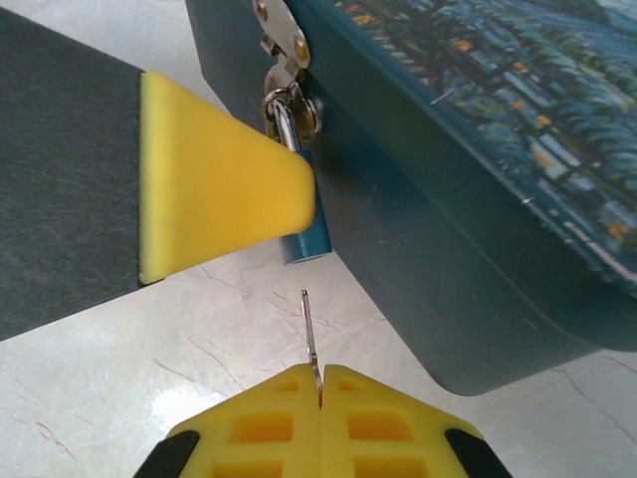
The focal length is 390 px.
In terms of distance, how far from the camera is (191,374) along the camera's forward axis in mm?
187

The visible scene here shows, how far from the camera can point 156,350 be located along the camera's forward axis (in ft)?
0.645

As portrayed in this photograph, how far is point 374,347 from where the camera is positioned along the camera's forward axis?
0.166 m

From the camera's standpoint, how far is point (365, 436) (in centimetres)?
7.2

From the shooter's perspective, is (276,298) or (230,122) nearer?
(230,122)

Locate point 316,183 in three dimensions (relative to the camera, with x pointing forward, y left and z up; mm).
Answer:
(90, 0, 13)

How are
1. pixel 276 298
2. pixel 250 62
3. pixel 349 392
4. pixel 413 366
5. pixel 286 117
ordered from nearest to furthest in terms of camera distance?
pixel 349 392 < pixel 286 117 < pixel 250 62 < pixel 413 366 < pixel 276 298

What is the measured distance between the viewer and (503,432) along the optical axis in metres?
0.144

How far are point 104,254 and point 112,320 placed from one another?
6.75 inches

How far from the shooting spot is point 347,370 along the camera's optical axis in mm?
87

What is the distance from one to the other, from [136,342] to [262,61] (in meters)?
0.154

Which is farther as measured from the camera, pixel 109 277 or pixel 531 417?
pixel 531 417

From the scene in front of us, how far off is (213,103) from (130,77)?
0.182m

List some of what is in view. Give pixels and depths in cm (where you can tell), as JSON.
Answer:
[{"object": "thin silvery key", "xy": [310, 329]}, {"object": "padlock", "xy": [307, 239], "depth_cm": 8.9}]

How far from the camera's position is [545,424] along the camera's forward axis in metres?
0.141

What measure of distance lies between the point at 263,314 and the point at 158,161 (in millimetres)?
132

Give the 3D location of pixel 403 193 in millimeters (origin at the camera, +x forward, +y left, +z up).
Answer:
(87, -20, 10)

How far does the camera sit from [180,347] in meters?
0.193
